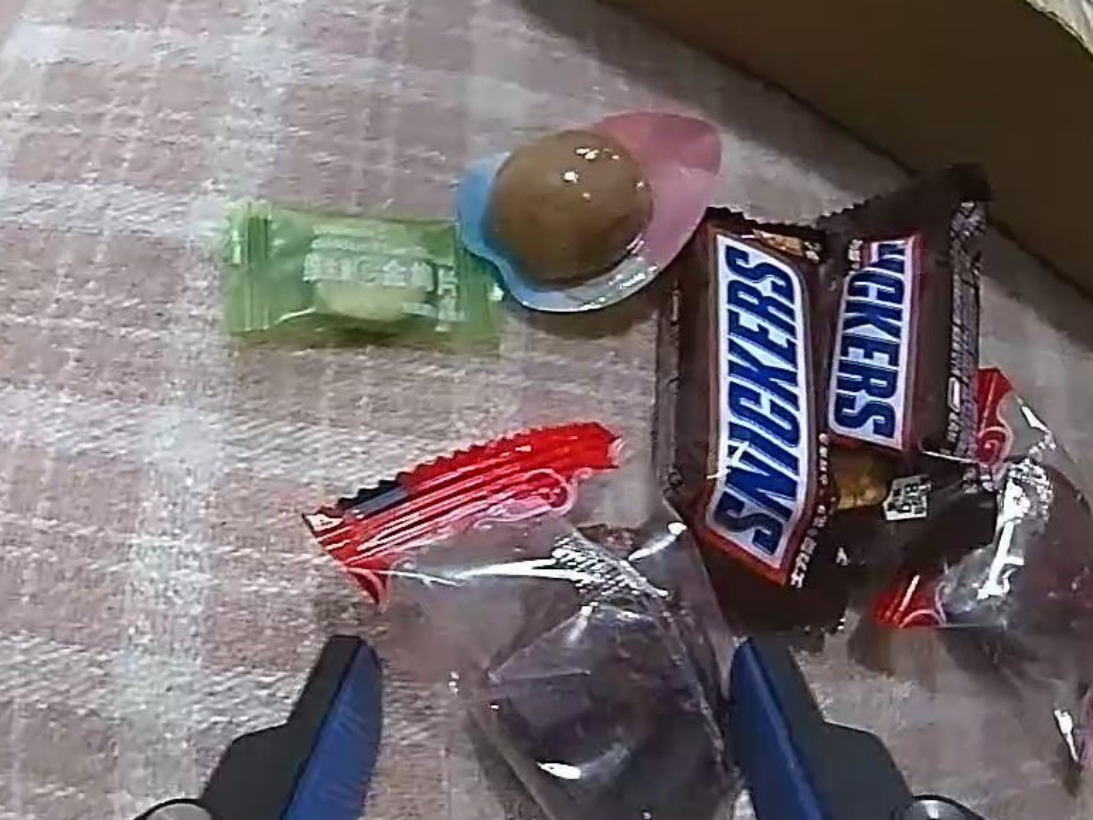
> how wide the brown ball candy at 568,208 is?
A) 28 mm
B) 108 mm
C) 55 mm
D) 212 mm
A
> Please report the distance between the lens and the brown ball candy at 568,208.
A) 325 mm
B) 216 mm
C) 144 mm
C
